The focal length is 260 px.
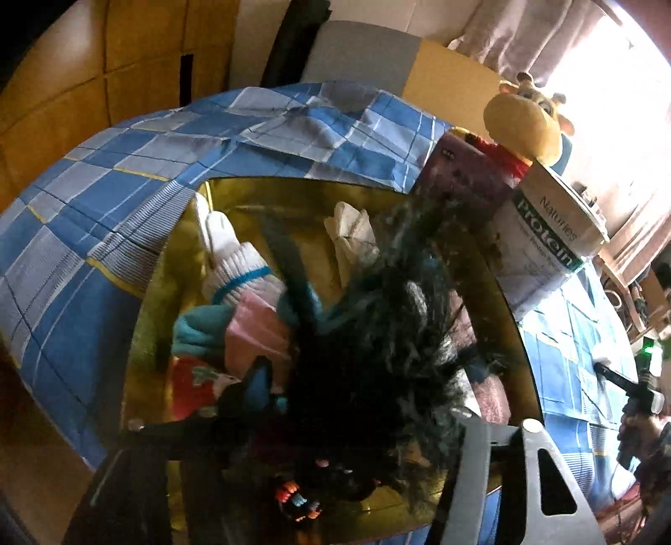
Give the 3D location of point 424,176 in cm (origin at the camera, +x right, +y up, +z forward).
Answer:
(10.8, 13.8, 26.9)

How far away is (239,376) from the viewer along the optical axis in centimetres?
13.5

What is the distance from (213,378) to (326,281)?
135 millimetres

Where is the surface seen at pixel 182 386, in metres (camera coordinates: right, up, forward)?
(-0.077, -0.048, 0.110)

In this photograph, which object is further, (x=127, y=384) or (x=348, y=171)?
(x=348, y=171)

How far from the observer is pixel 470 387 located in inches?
6.12

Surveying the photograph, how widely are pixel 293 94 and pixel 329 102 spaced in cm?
10.1

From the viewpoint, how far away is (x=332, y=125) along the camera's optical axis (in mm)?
450

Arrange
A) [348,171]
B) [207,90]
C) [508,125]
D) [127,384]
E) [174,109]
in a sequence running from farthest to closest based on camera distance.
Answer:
[207,90], [174,109], [348,171], [508,125], [127,384]

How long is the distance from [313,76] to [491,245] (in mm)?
896

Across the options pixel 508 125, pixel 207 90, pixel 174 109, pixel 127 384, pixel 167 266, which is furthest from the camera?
pixel 207 90

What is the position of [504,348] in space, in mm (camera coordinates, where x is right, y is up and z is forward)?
(150, -48, 186)

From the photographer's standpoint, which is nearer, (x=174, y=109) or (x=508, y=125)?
(x=508, y=125)

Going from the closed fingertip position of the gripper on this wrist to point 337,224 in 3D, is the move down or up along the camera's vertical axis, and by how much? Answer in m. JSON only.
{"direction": "up", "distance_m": 0.097}

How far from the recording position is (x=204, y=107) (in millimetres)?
470

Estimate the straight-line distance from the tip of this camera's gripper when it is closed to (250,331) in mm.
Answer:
47

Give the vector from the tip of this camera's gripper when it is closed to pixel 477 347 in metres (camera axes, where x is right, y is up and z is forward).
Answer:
(0.114, -0.008, 0.048)

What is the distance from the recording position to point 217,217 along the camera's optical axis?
0.601 ft

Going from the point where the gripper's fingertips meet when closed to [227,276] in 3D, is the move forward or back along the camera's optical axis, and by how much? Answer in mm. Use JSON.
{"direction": "forward", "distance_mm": 29}

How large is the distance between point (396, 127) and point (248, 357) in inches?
23.28

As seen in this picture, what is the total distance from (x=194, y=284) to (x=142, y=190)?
0.654ft

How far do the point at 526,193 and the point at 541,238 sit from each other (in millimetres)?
50

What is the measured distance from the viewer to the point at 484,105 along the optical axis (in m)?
0.621

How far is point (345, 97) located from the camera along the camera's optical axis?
55.1 cm

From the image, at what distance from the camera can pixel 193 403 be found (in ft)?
0.351

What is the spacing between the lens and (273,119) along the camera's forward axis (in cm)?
44.5

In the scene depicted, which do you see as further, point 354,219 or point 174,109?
point 174,109
